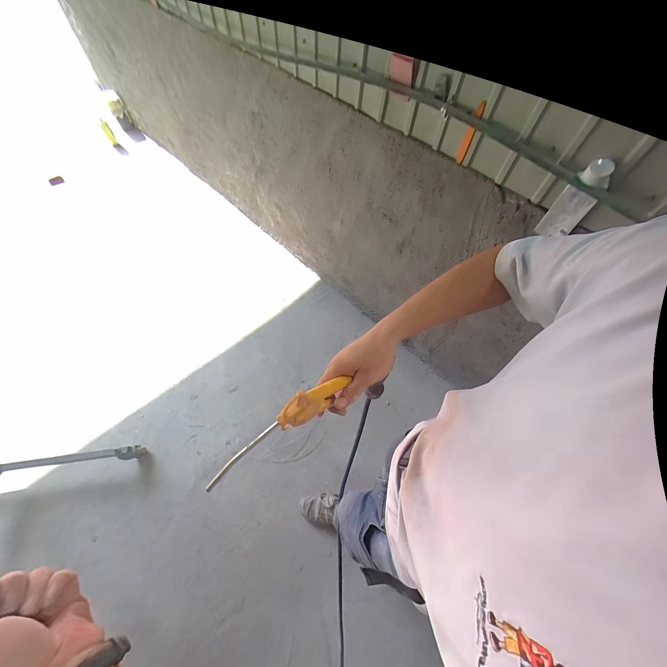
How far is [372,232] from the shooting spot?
1363mm

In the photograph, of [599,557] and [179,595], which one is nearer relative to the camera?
[599,557]

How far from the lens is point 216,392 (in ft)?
4.931

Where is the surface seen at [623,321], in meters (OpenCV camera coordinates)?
(0.212, -0.009, 0.209)

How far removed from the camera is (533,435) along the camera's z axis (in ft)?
0.727

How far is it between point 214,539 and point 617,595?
140.1 centimetres

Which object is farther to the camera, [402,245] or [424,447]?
[402,245]

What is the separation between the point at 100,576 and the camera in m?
1.100

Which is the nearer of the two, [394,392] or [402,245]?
[402,245]

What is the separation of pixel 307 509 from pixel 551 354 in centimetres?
120.7

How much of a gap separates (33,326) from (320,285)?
1839 mm

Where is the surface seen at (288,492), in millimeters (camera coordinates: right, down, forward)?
(-197, 701, 1266)

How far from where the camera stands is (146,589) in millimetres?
1064

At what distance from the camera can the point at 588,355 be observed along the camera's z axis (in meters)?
0.216

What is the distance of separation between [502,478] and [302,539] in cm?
120.9

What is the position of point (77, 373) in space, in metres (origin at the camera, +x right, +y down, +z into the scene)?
(-1.706, 0.271, 1.925)

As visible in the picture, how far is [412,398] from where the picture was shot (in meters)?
1.540

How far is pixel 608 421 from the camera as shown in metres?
0.179

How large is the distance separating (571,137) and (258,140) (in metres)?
1.292

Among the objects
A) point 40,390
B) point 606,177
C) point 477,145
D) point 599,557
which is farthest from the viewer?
point 40,390

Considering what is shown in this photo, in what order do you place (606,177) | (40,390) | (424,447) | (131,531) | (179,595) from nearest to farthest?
(424,447)
(606,177)
(179,595)
(131,531)
(40,390)

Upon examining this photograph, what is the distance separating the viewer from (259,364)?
1595 millimetres

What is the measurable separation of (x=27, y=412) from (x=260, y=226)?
181.3cm
